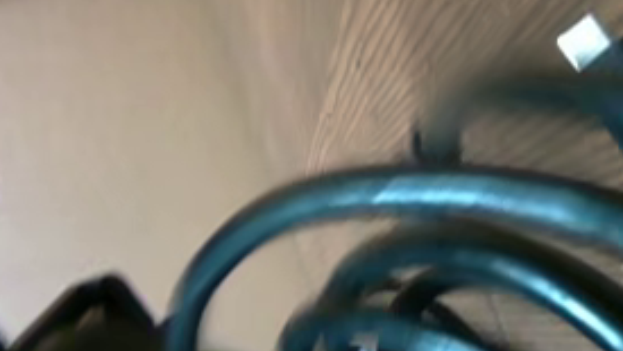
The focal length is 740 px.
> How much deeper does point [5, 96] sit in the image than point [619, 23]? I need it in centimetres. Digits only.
82.3
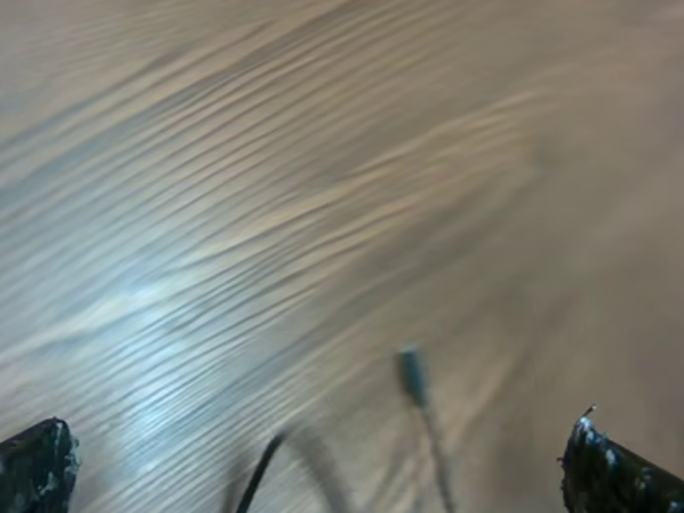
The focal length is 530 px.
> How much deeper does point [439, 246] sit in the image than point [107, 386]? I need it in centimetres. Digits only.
11.6
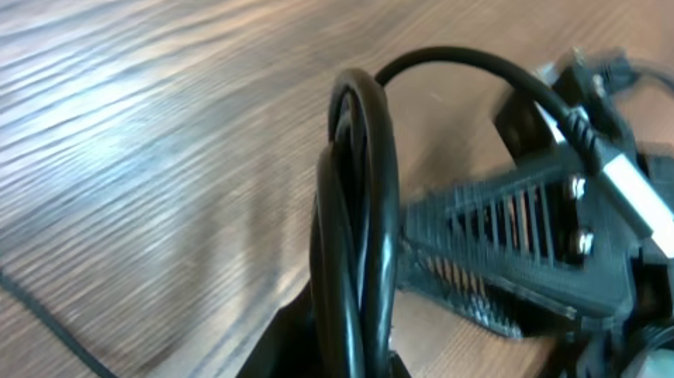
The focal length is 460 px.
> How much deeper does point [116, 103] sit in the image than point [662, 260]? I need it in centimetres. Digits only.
7.5
